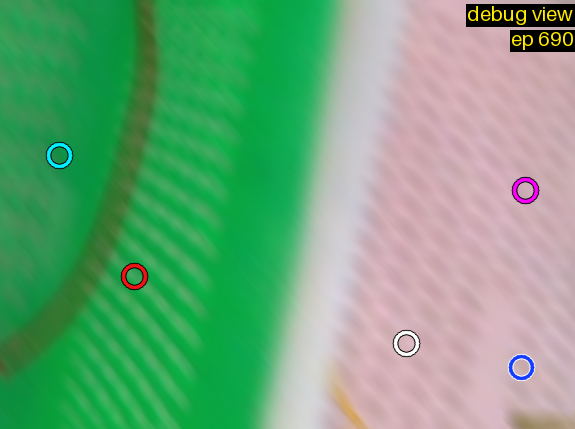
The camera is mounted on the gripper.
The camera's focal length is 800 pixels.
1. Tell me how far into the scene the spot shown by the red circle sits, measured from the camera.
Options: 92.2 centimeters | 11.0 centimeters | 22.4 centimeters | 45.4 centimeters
22.4 centimeters
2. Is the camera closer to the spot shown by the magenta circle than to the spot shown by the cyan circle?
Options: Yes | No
No
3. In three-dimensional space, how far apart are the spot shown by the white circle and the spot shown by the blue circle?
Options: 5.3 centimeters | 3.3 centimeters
5.3 centimeters
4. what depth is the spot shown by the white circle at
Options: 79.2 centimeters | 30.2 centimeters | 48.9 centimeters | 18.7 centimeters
30.2 centimeters
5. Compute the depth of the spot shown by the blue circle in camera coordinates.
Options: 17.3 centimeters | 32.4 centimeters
32.4 centimeters
